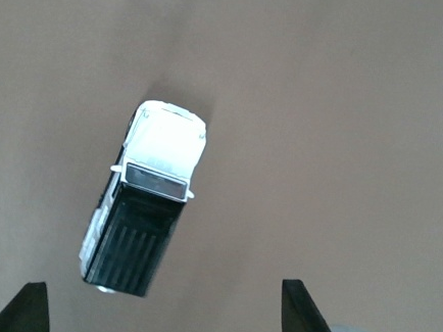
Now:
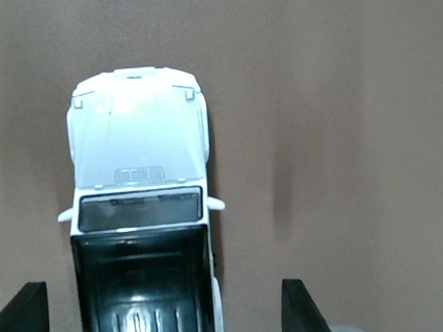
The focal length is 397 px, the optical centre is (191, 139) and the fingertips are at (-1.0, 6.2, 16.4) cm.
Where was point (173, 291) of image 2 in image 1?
[157, 227]
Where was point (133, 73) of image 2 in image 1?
[177, 112]
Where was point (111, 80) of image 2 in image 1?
[166, 112]
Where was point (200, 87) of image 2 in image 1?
[205, 134]
